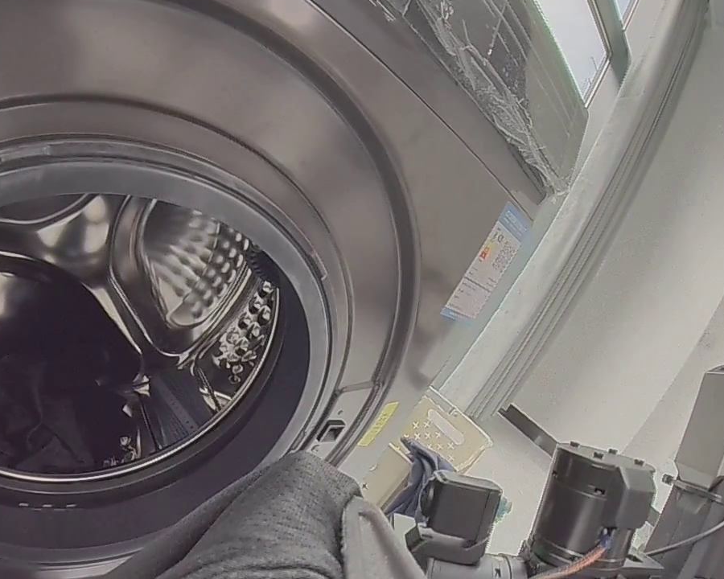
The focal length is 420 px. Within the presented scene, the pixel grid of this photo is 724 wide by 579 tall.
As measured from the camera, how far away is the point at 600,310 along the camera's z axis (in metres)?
2.258

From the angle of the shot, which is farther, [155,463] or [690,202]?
[690,202]

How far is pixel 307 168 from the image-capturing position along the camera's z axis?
218mm

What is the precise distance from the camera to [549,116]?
0.304 metres

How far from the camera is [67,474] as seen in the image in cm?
30.0

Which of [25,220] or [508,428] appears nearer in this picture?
[25,220]

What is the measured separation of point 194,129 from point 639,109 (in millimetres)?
2251

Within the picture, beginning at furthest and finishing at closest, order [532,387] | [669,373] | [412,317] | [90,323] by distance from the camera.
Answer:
[532,387] → [669,373] → [90,323] → [412,317]

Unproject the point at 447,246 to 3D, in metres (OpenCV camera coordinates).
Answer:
(0.064, -0.032, 0.312)

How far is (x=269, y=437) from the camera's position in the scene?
325 mm

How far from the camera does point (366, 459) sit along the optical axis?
1.344ft

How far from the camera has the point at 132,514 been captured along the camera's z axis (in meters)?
0.301

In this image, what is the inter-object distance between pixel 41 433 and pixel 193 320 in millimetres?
276

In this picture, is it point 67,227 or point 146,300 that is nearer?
point 67,227

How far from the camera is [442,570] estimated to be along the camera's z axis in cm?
18.9

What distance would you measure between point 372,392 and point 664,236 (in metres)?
2.456

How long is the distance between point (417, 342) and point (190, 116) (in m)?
0.254

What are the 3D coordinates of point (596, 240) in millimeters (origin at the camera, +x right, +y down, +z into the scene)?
(1247, -253, 2064)

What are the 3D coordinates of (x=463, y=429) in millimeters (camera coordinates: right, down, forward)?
(243, 329, 954)

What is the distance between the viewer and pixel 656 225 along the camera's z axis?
6.934ft

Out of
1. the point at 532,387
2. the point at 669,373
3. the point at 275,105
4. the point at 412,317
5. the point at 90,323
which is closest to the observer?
the point at 275,105

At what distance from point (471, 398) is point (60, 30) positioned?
202.1 centimetres

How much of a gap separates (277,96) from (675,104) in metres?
2.861
